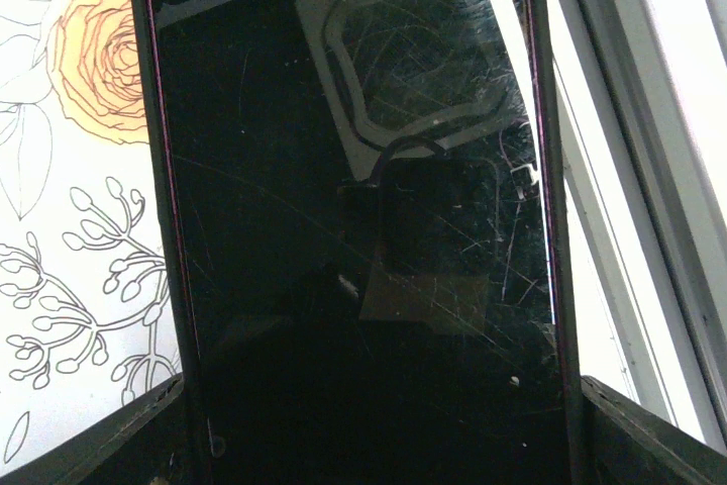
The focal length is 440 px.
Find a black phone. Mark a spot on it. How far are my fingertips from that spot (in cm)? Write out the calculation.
Where the fingertips would meet: pixel (387, 399), depth ~ 9.5 cm
Black phone: pixel (354, 128), depth ~ 8.3 cm
Ahead = object depth - fingertip depth = 8.3 - 9.5 = -1.2 cm
Right of the fingertips ~ -0.6 cm
Down from the fingertips ~ -5.6 cm
Distance = sqrt(ahead**2 + right**2 + down**2) = sqrt((-1.2)**2 + (-0.6)**2 + (-5.6)**2) = 5.8 cm
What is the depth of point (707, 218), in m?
0.08
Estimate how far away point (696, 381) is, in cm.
8.9
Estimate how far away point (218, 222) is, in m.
0.09
